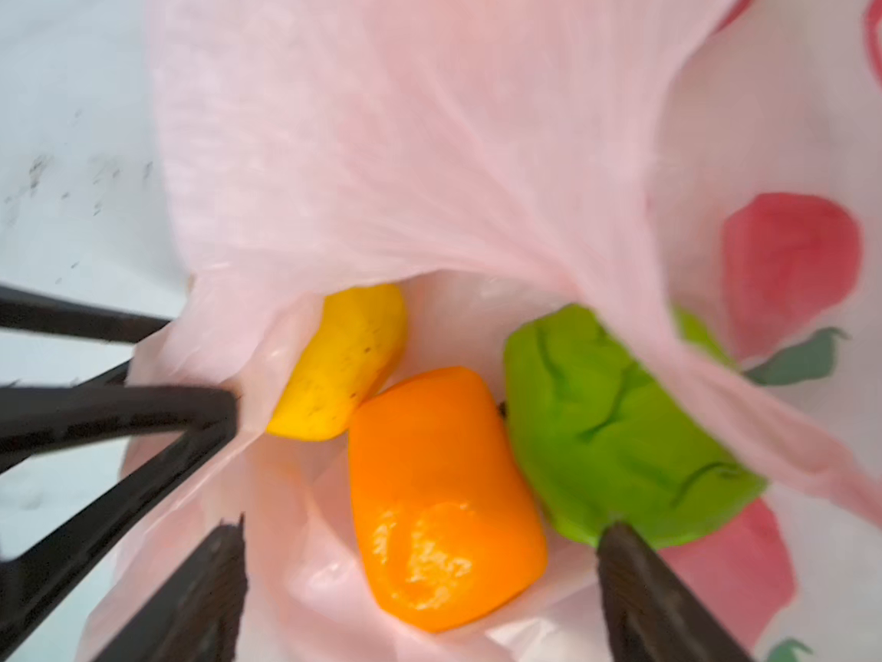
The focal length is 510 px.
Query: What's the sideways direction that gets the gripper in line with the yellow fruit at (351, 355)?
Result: left
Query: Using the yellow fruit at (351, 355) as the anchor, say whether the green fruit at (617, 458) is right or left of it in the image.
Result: right
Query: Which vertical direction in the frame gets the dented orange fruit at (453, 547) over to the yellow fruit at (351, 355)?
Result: up
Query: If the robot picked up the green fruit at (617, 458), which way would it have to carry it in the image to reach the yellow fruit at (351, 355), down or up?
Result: up
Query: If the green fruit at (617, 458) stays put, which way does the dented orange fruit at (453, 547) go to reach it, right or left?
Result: right
